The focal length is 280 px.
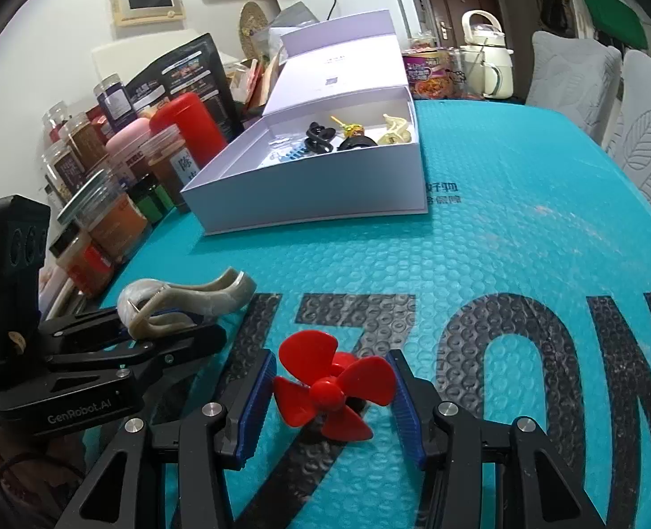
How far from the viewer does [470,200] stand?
0.195 m

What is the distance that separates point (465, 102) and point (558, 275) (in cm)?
35.3

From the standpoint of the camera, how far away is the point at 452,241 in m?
0.171

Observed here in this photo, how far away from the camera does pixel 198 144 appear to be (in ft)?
1.283

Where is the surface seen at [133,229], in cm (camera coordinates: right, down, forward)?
(-27.0, -5.3, 31.7)

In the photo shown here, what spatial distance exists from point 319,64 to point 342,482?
21.17 inches

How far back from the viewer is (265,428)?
120mm

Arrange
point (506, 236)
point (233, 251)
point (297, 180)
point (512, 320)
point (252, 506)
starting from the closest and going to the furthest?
point (252, 506) → point (512, 320) → point (506, 236) → point (297, 180) → point (233, 251)

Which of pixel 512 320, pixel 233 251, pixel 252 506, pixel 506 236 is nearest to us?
pixel 252 506

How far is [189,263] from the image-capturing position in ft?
0.817

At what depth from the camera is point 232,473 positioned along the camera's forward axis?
10.5 centimetres

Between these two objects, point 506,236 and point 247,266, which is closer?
point 506,236

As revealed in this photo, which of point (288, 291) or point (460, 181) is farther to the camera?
point (460, 181)

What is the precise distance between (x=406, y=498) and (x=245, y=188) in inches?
9.32

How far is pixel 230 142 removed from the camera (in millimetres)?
497

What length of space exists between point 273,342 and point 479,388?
116mm

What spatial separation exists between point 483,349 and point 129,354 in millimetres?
172

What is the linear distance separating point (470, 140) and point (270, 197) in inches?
9.38

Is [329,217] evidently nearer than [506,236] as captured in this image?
No

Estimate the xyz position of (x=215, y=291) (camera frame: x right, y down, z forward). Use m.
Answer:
(-0.068, 0.016, 0.160)

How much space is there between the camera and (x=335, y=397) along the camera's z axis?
9.4 centimetres

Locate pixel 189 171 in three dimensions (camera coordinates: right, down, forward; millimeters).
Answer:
(-179, -126, 319)

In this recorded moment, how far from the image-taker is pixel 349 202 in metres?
0.209
